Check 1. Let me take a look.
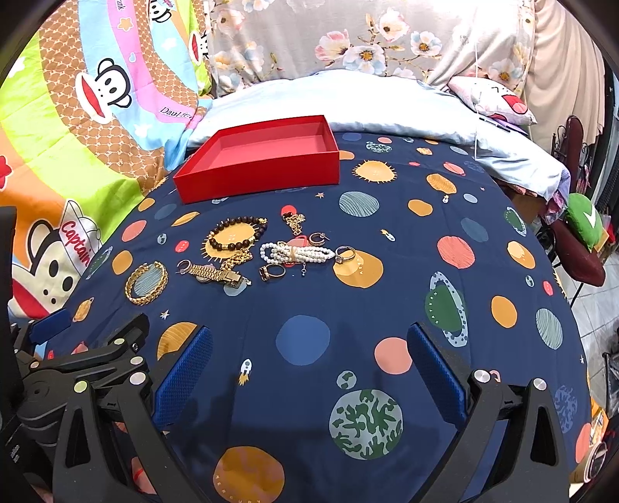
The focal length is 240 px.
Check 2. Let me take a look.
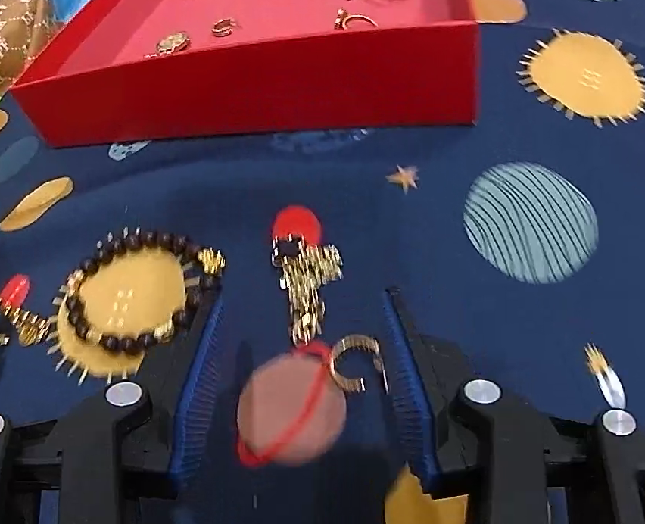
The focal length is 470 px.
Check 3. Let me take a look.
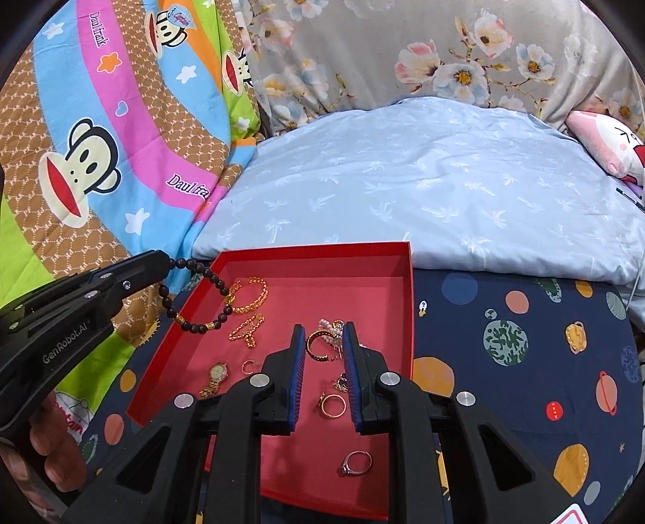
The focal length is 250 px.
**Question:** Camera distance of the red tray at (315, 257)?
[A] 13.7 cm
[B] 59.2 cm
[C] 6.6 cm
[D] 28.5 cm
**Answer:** [D] 28.5 cm

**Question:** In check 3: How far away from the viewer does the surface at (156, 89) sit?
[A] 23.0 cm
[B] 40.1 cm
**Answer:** [B] 40.1 cm

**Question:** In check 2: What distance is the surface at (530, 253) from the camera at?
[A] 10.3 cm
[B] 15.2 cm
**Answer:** [B] 15.2 cm

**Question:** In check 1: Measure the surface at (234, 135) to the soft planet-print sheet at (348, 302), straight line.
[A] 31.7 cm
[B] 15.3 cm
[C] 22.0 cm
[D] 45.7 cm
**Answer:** [D] 45.7 cm

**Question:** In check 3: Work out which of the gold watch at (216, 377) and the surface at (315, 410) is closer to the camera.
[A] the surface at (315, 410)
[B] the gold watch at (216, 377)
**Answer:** [A] the surface at (315, 410)

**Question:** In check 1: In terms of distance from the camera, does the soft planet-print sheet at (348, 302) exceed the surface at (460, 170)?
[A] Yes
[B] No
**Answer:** [B] No

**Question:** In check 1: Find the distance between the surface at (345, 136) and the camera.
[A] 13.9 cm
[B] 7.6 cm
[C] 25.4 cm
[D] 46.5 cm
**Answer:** [D] 46.5 cm

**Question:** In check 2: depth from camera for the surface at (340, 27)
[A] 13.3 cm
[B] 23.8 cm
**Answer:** [B] 23.8 cm

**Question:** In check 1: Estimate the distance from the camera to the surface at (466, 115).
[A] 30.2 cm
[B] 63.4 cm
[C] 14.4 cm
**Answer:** [B] 63.4 cm

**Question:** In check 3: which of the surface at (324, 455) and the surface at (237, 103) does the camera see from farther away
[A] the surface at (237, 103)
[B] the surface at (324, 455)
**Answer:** [A] the surface at (237, 103)

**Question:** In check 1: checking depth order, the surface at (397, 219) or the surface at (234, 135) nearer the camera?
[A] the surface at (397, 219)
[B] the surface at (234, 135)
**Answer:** [A] the surface at (397, 219)

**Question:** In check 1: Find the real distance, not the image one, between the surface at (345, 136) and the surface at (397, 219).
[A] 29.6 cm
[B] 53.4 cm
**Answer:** [A] 29.6 cm

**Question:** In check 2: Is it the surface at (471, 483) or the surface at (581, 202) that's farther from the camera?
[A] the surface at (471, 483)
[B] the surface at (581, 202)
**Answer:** [B] the surface at (581, 202)

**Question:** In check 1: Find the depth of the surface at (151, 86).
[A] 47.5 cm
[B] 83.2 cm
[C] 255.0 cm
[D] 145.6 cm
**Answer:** [A] 47.5 cm

